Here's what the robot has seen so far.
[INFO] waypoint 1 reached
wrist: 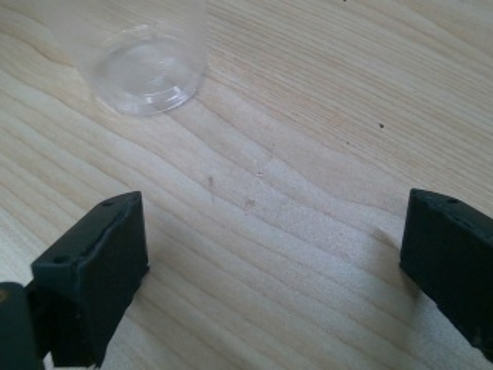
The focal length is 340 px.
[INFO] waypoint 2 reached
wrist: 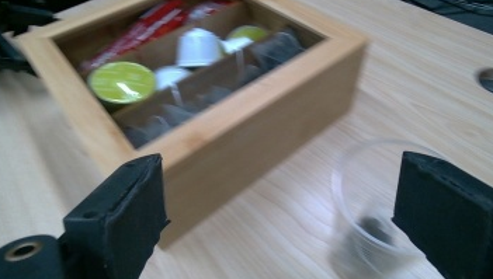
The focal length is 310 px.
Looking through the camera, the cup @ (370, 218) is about 24 centimeters away.
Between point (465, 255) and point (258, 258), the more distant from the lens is point (258, 258).
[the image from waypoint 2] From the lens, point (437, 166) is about 8 centimeters away.
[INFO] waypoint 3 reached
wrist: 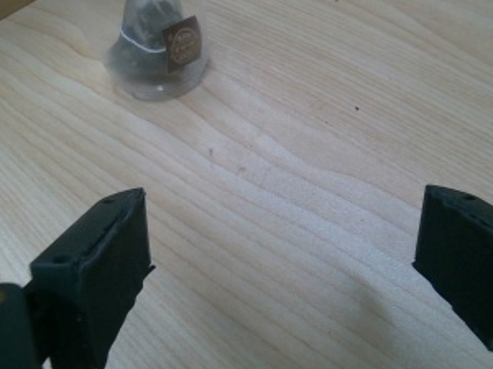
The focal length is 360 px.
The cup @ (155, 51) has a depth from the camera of 15 centimeters.
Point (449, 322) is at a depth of 11 centimeters.
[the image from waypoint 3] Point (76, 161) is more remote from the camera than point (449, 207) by 7 centimeters.
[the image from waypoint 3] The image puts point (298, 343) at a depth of 11 centimeters.
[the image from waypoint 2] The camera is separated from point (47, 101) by 36 centimeters.
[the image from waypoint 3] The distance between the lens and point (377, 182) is 14 centimeters.
